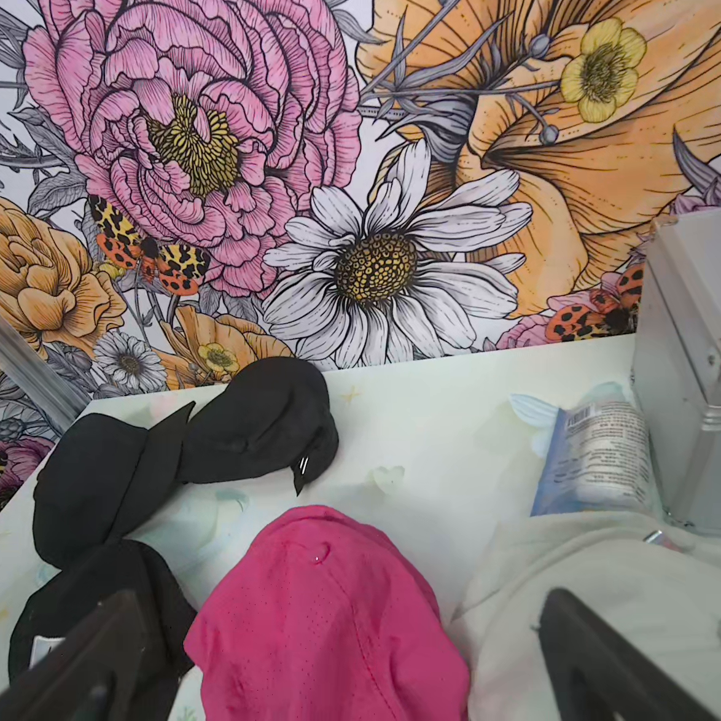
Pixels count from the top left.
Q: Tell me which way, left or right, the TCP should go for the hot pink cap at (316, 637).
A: In the photo, the hot pink cap at (316, 637) is found to the left of the gripper.
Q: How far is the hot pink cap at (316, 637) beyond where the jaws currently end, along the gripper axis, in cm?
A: The forward offset of the hot pink cap at (316, 637) from the gripper's fingertips along the gripper's axis is 9.3 cm.
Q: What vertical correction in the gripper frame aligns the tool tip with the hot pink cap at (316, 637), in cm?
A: In the gripper's frame, the vertical correction needed to align with the hot pink cap at (316, 637) is 15.9 cm down.
